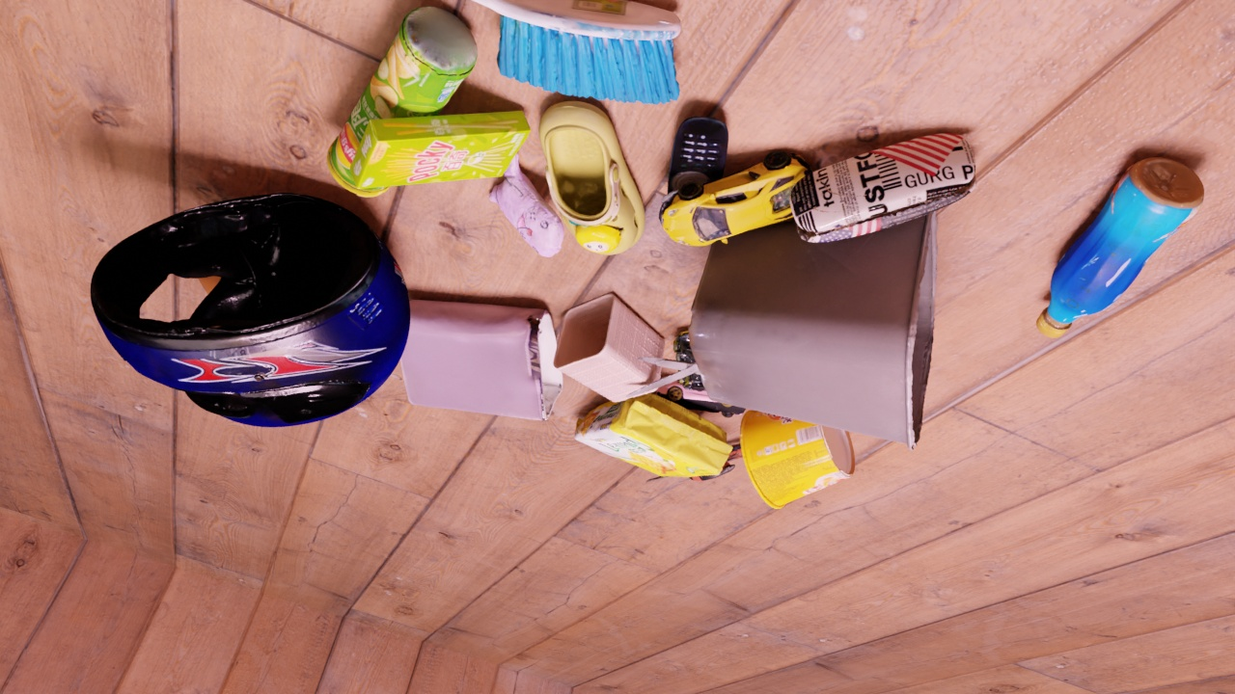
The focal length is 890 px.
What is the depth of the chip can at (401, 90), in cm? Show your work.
Edge pixels: (458, 16), (338, 182)
Real size across the line of sight ≈ 19.5 cm
Size in pixels = √((458 − 338)² + (182 − 16)²) = 205 px
Depth = focal length × real size / size in pixels = 890 × 19.5 / 205 = 84.7 cm
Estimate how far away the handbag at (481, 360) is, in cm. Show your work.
Edge pixels: (402, 376), (563, 376)
Real size across the line of sight ≈ 21.0 cm
Size in pixels = 563 − 402 = 161 px
Depth = focal length × real size / size in pixels = 890 × 21.0 / 161 = 116.1 cm
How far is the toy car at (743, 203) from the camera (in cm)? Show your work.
Edge pixels: (662, 226), (808, 169)
Real size across the line of sight ≈ 15.2 cm
Size in pixels = √((808 − 662)² + (226 − 169)²) = 157 px
Depth = focal length × real size / size in pixels = 890 × 15.2 / 157 = 86.2 cm
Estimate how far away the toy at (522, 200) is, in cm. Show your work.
Edge pixels: (503, 174), (556, 254)
Real size across the line of sight ≈ 10.1 cm
Size in pixels = √((556 − 503)² + (254 − 174)²) = 96 px
Depth = focal length × real size / size in pixels = 890 × 10.1 / 96 = 93.6 cm
